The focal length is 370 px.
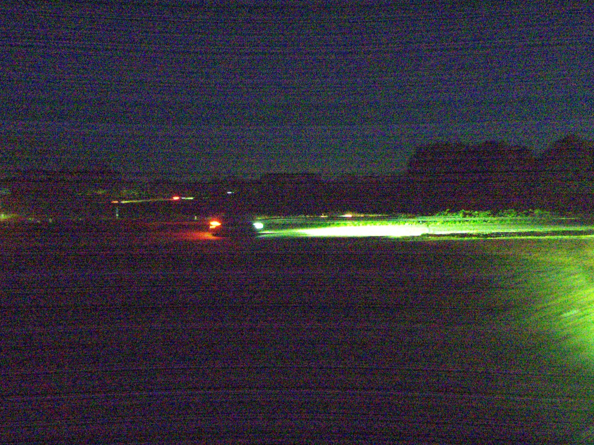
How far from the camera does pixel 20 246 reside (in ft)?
78.6

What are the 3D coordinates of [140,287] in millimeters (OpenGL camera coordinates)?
(-4282, -1709, -9778)

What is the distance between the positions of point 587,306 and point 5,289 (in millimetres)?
13627

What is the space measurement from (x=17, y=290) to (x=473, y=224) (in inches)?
1757

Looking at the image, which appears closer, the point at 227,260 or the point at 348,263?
the point at 348,263

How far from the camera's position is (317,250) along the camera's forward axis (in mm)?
20477

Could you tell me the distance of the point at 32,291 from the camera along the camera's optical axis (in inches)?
361

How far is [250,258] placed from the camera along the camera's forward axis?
55.4ft

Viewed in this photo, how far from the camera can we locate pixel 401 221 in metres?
45.2

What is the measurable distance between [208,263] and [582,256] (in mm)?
17661

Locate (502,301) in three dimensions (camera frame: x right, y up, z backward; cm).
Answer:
(423, -157, -778)

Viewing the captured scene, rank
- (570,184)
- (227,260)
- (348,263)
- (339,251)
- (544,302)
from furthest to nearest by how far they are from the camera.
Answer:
(570,184)
(339,251)
(227,260)
(348,263)
(544,302)

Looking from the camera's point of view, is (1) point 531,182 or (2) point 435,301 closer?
(2) point 435,301

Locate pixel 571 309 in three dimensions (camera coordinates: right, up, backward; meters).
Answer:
(5.10, -1.57, -7.08)

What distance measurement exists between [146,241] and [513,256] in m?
24.3

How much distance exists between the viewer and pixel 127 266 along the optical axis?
14638 millimetres

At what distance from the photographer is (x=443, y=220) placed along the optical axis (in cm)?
4699

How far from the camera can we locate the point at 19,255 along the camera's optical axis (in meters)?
18.5

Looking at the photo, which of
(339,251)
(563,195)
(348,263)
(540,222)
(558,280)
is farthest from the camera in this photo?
(563,195)

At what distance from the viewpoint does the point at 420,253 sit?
64.1 feet

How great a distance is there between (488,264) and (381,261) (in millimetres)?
4088

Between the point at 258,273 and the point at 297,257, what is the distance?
5735 mm

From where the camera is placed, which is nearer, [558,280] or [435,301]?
[435,301]
